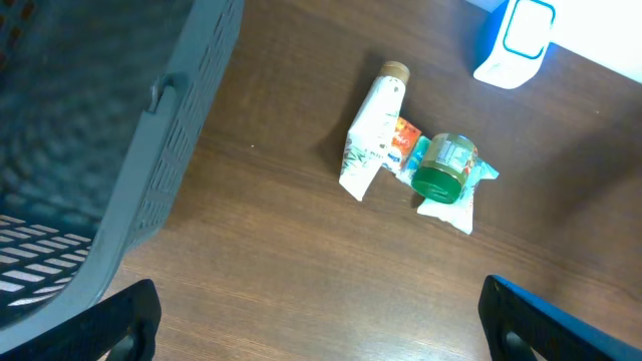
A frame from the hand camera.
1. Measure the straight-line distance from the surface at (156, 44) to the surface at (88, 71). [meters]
0.091 m.
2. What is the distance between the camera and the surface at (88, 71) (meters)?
0.412 m.
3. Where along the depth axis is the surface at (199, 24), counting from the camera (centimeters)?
20.6 cm.
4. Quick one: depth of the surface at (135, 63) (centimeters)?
42.7 cm.
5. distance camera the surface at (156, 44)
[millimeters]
436 mm.
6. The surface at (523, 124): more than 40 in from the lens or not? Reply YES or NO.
NO.
